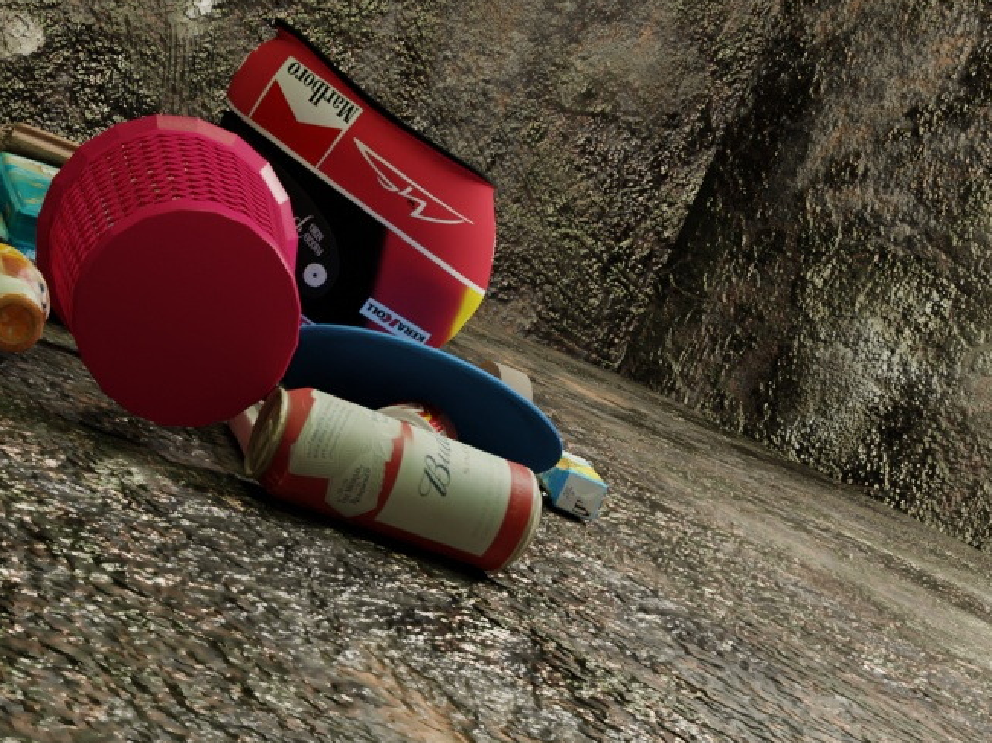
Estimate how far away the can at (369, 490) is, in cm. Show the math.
Edges: (236, 421), (537, 528)
True size: about 18.7 cm
Size in pixels = sqrt((537 - 236)^2 + (528 - 421)^2) = 319 px
Focal length: about 1400 px
Distance = focal length * true size / size in pixels = 1400 * 18.7 / 319 = 82.1 cm
